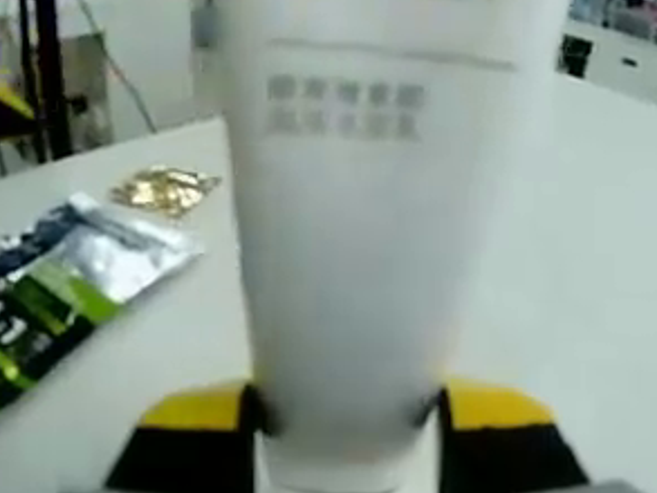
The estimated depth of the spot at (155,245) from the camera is 10.6 inches.
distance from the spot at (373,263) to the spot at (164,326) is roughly 6.9 inches
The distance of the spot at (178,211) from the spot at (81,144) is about 77.3 inches.
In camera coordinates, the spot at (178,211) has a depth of 12.0 inches.
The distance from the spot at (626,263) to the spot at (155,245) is 12.3 inches.
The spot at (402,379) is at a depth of 3.6 inches.
